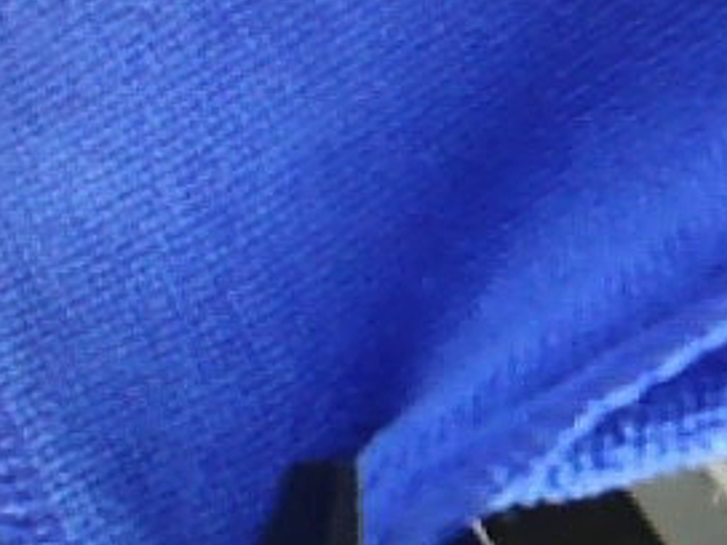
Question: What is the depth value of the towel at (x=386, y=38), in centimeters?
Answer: 13.8 centimetres.

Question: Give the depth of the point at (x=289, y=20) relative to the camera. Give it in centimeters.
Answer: 13.9 centimetres.

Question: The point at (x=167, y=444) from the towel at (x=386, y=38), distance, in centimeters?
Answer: 4.8 centimetres.

